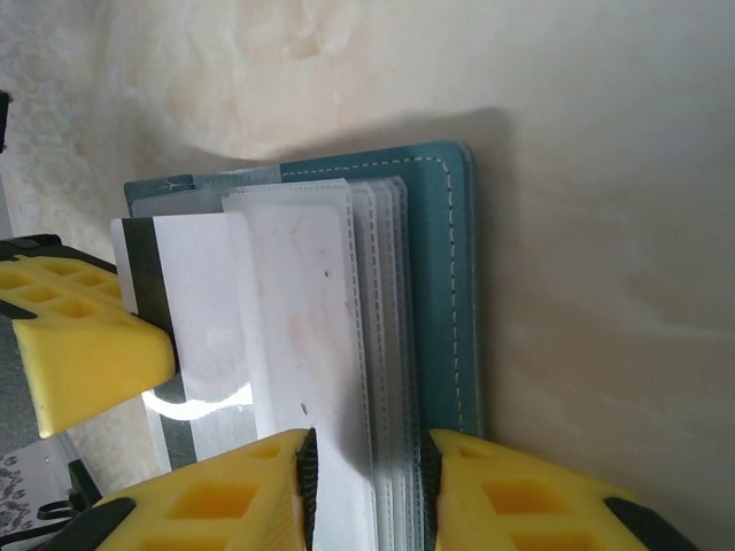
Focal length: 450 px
<question>Is the spot at pixel column 656, row 258 farther from the camera than the spot at pixel column 373, row 366, or is it the other way around?</question>
<answer>spot at pixel column 373, row 366</answer>
<question>I want to know how far the spot at pixel column 342, row 452 is from the camera. I need it in centimetres. No need to be exact. Leave out the unit.</question>
<answer>10</answer>
<question>Straight-line distance, the spot at pixel column 342, row 452 to the spot at pixel column 663, row 443? I need it in centimetres. No need to be exact. Leave out the unit.</question>
<answer>6</answer>
<question>Does the spot at pixel column 658, row 410 appear closer to the camera than the spot at pixel column 206, row 21 in this picture? Yes or no?</question>
<answer>Yes.</answer>
<question>Would you say the spot at pixel column 663, row 443 sits under 10 cm away from the camera? Yes or no?</question>
<answer>Yes.</answer>
<question>Next, the distance between the spot at pixel column 206, row 21 and the spot at pixel column 658, row 410. I need it in centimetres. No need to be exact. Leave out the unit.</question>
<answer>15</answer>
<question>Guess how far the spot at pixel column 605, row 119 is from the lens. I need it in centimetres. No need to be exact. Leave out the unit.</question>
<answer>6</answer>
